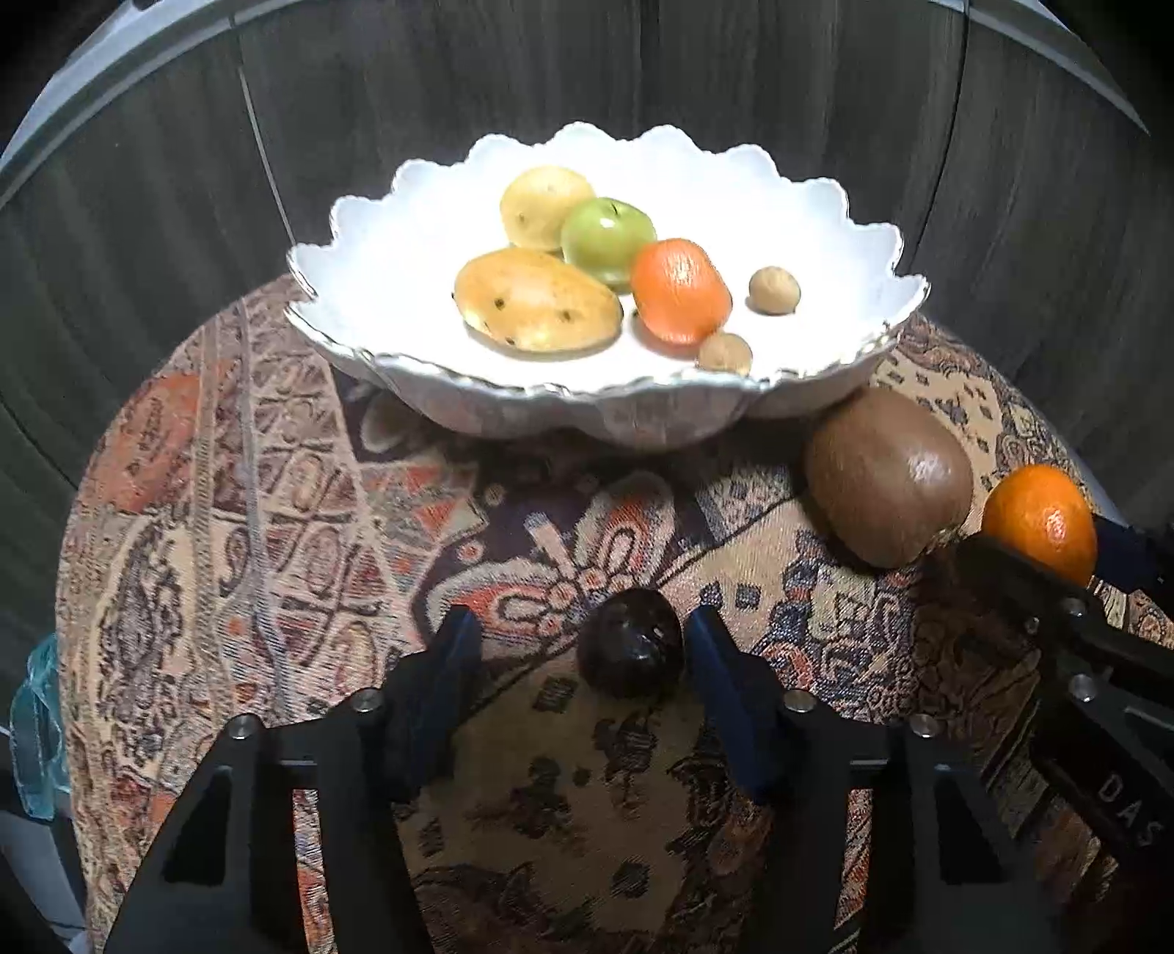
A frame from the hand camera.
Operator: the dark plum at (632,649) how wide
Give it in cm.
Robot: 2.7cm
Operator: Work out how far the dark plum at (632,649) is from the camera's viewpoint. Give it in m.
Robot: 0.105m
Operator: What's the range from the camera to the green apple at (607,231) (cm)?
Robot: 18.3cm
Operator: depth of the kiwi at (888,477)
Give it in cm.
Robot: 10.8cm
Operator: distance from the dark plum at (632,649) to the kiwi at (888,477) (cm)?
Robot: 8.7cm
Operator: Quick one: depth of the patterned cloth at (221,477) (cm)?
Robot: 16.2cm
